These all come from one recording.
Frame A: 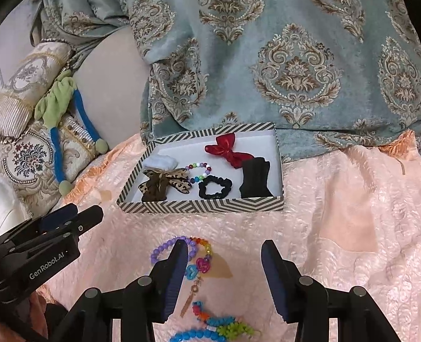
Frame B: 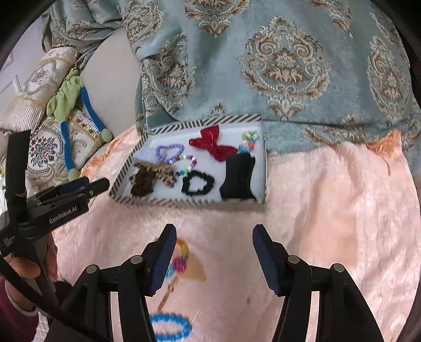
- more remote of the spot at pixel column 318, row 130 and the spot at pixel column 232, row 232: the spot at pixel column 318, row 130
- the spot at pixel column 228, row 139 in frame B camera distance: 35.7 centimetres
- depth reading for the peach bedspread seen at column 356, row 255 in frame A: 17.4 centimetres
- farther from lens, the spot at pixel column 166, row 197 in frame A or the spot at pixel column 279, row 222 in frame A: the spot at pixel column 166, row 197 in frame A
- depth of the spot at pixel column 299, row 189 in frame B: 24.5 centimetres
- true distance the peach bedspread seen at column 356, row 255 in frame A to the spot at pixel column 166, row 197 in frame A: 35.2 centimetres
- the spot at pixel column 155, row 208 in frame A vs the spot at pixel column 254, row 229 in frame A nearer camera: the spot at pixel column 254, row 229 in frame A
